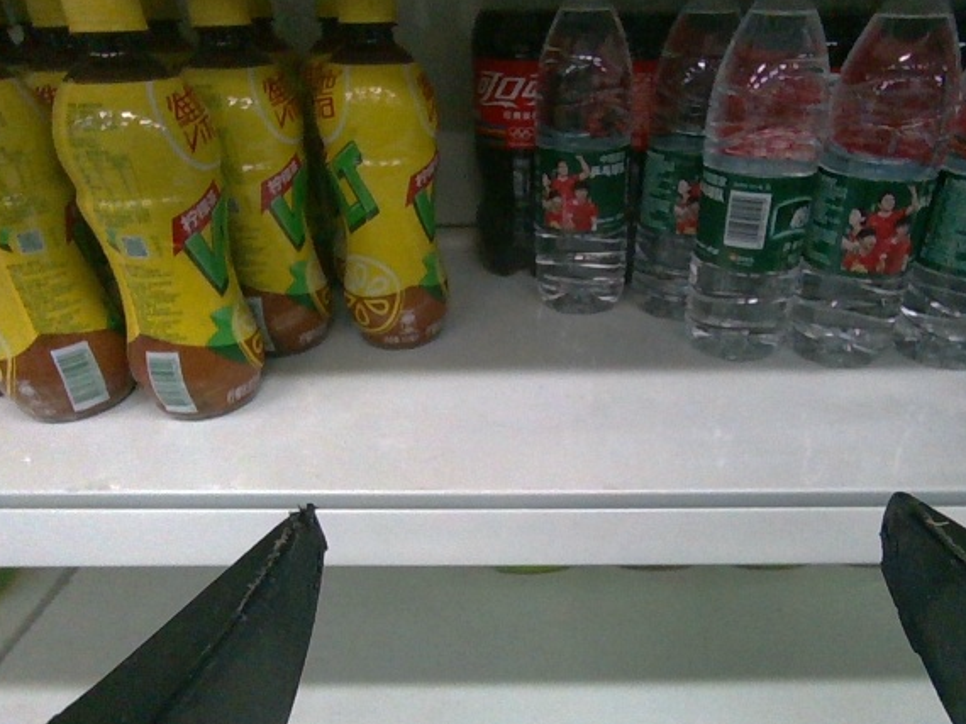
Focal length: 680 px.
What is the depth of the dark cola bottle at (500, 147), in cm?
49.0
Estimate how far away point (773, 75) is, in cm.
34.8
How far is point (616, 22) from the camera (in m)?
0.412
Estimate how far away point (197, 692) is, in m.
0.067
